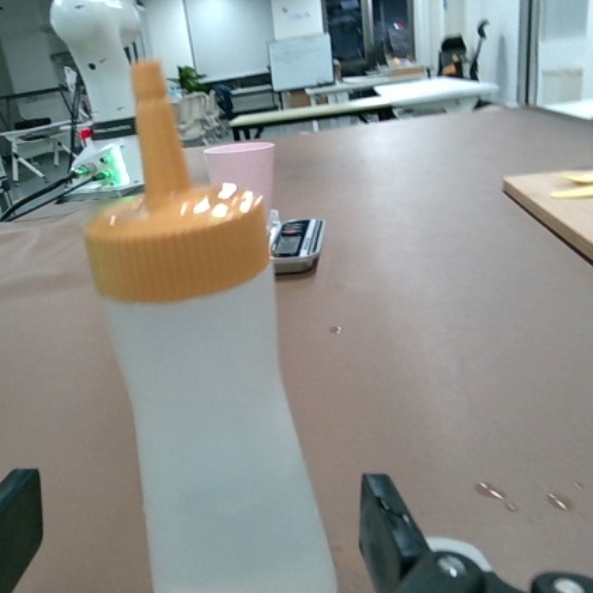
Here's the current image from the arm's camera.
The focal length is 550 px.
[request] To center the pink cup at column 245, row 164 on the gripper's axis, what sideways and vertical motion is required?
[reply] Go 19 mm right and 138 mm up.
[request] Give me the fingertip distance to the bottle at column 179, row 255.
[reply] It measures 74 mm.
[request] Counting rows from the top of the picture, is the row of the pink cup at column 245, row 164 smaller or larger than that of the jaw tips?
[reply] The row number is smaller for the pink cup at column 245, row 164.
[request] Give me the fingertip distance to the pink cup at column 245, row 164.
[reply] It measures 449 mm.
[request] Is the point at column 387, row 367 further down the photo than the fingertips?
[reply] No.
